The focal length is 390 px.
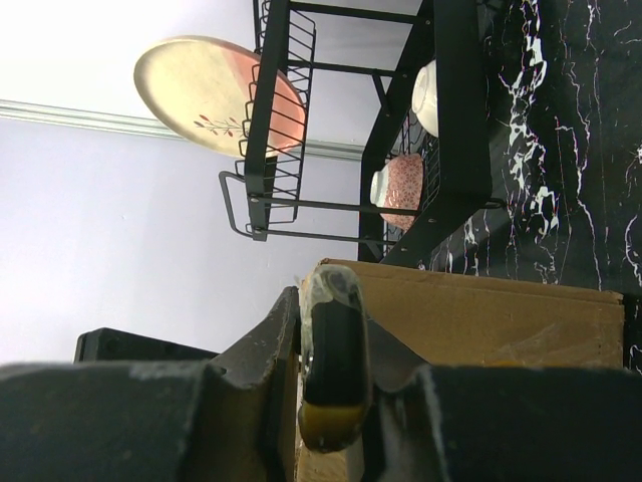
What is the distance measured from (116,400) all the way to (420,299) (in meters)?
0.188

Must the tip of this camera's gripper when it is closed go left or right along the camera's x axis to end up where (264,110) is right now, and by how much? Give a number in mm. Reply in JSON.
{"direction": "left", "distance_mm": 55}

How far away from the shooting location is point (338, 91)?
74.4 centimetres

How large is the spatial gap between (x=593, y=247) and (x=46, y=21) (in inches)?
32.01

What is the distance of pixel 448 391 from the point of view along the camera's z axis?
3.3 centimetres

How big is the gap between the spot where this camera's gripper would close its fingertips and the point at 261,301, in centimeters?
72.9

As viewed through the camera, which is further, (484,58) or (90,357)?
(484,58)

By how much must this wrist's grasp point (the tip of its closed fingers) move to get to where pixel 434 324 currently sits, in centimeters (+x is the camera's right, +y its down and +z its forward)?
(6.0, 2.2, 5.7)

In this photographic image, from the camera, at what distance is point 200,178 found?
0.907 meters

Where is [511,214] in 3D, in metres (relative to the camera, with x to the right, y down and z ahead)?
(0.171, -0.028, 0.358)

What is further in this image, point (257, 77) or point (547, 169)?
point (257, 77)

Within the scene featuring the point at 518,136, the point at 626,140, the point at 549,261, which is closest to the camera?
the point at 626,140

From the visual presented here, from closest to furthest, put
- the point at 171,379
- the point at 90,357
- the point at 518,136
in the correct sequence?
the point at 171,379, the point at 90,357, the point at 518,136

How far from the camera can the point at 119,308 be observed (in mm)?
829

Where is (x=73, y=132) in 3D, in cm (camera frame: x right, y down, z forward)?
(-58.3, -26.3, 90.2)

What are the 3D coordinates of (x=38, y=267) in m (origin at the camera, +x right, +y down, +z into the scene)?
(-0.613, 0.048, 0.832)

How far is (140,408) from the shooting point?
0.105ft

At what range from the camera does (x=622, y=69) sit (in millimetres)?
246

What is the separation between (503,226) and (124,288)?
2.518 feet

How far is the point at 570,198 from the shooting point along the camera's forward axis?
280 mm

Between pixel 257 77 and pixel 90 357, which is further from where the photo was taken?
pixel 257 77

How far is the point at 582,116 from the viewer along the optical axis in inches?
10.93

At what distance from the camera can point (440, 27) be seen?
415mm

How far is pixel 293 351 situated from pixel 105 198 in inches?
36.60

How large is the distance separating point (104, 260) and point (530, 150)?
2.751ft

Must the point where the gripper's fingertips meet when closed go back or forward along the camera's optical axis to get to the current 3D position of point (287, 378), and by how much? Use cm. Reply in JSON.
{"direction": "back", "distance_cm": 7.1}

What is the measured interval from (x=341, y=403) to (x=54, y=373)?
4.5 cm
